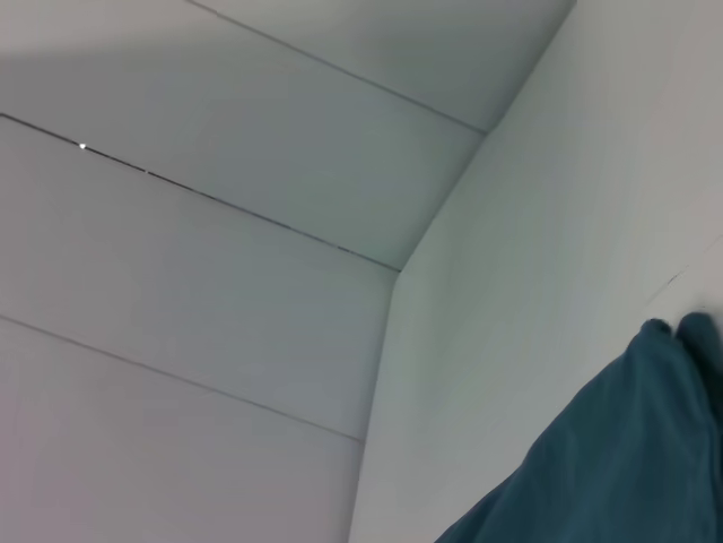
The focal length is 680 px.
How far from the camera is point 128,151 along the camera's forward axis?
1.293 m

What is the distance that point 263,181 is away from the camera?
50.83 inches

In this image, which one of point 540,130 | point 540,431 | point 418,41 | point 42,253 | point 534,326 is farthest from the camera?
point 42,253

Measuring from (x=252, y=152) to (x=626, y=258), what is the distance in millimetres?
840

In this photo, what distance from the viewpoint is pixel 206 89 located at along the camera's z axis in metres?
1.168

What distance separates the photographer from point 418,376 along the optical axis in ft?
3.261

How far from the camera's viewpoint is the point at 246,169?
4.192ft

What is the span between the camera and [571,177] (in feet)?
2.372

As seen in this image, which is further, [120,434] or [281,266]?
[281,266]

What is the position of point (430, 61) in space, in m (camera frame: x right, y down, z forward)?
(0.094, -0.323, 1.043)

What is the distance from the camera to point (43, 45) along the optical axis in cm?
116.9

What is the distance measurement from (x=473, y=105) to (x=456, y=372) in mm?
465

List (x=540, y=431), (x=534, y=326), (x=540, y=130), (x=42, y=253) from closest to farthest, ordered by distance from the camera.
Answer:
(x=540, y=431)
(x=534, y=326)
(x=540, y=130)
(x=42, y=253)

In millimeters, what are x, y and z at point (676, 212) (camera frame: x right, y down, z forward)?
(225, -45, 505)

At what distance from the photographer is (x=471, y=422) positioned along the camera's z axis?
734mm

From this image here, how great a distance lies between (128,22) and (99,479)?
706mm

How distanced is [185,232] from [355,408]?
459 millimetres

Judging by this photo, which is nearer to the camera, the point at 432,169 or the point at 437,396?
the point at 437,396

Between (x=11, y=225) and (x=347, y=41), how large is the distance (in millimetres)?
656

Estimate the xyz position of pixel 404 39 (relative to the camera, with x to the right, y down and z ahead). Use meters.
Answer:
(0.054, -0.349, 1.022)

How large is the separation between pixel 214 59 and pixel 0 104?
0.449 metres

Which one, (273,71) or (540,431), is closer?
(540,431)

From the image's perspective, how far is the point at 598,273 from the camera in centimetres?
58.3
